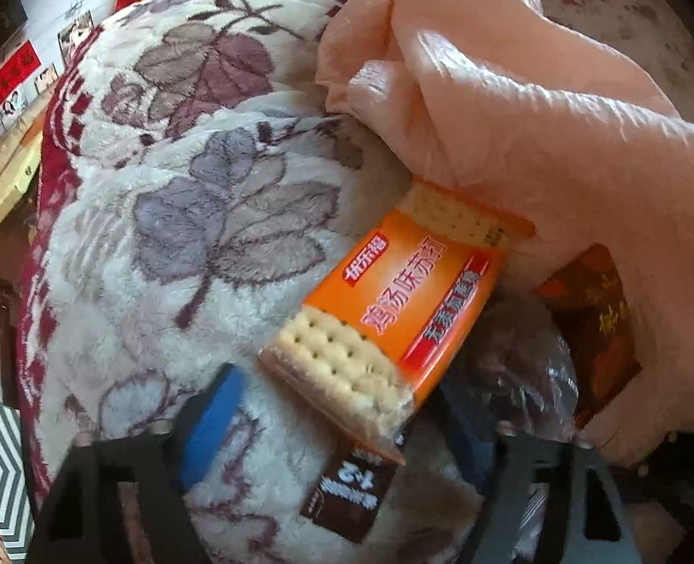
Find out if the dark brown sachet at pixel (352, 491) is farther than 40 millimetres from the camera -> Yes
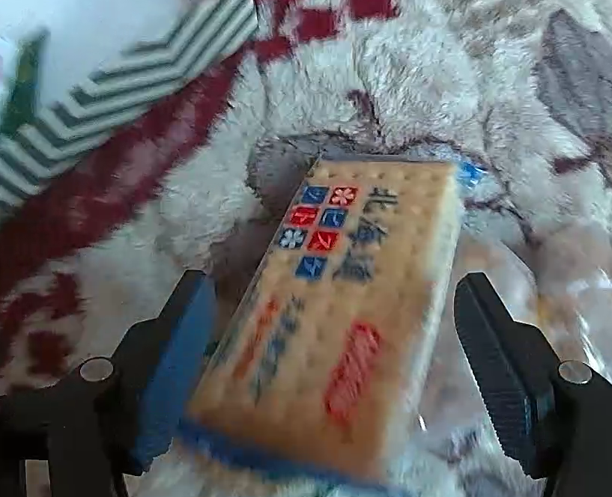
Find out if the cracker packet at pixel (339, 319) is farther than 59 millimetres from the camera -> Yes
